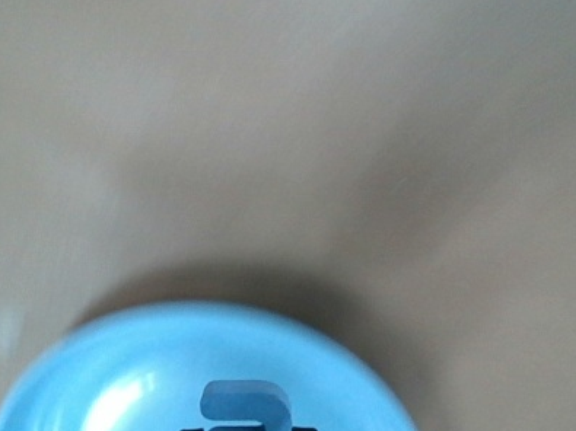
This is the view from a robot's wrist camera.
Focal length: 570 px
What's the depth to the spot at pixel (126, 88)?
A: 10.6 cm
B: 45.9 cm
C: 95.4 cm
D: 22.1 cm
D: 22.1 cm
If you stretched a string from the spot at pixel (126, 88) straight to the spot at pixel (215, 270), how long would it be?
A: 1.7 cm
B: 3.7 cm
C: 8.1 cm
C: 8.1 cm
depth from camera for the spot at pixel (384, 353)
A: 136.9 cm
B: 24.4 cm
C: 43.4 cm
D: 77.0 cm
B: 24.4 cm
